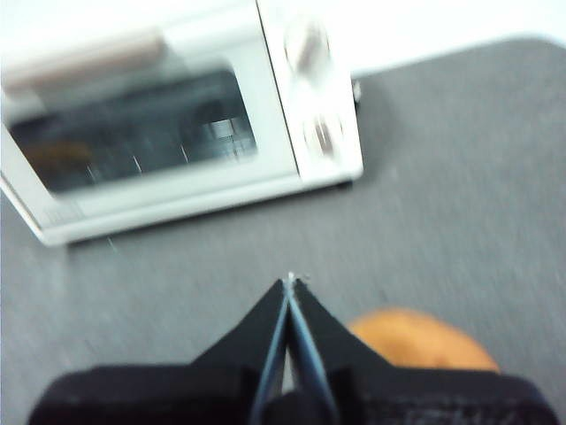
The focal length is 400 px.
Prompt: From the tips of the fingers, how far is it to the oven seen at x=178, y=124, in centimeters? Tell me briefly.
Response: Looks like 27.5cm.

